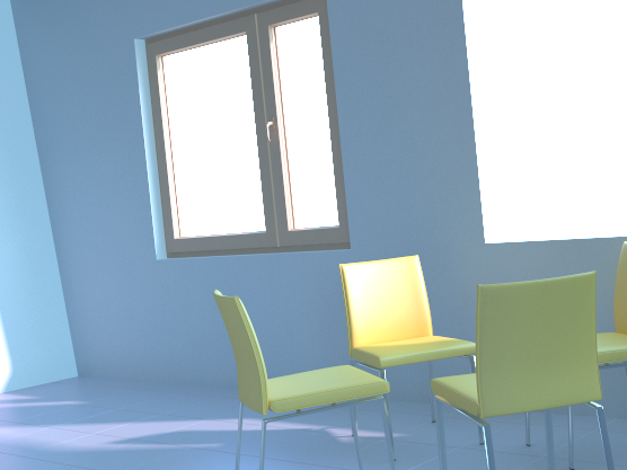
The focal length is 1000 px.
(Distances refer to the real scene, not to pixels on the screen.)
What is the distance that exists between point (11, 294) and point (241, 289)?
1.71 metres

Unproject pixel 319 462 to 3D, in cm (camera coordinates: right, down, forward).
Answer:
(2, 84, 370)

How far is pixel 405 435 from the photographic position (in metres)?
3.97

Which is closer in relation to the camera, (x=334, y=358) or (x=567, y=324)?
(x=567, y=324)

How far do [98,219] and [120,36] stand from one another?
3.63ft

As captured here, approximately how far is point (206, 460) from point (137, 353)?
7.03ft

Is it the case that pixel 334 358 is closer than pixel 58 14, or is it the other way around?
pixel 334 358

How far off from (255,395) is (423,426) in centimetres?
121

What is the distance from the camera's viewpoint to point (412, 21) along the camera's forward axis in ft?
14.4

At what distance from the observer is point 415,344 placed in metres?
3.85

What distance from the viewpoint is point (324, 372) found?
11.2ft

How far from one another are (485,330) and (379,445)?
1315mm

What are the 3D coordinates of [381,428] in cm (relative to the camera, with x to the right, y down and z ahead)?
(28, 80, 413)

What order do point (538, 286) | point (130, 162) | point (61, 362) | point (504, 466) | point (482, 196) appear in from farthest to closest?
point (61, 362)
point (130, 162)
point (482, 196)
point (504, 466)
point (538, 286)

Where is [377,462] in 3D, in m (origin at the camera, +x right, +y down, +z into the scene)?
(0.23, 0.82, 3.62)

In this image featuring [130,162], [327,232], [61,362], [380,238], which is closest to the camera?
[380,238]

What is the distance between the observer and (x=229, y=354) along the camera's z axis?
5.40 meters

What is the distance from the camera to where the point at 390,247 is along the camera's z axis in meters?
4.58

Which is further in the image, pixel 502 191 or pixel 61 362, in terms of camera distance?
pixel 61 362

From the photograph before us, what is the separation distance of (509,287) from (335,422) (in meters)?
1.87

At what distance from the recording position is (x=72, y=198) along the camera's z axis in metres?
6.27

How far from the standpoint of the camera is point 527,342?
106 inches

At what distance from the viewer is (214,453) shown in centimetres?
401
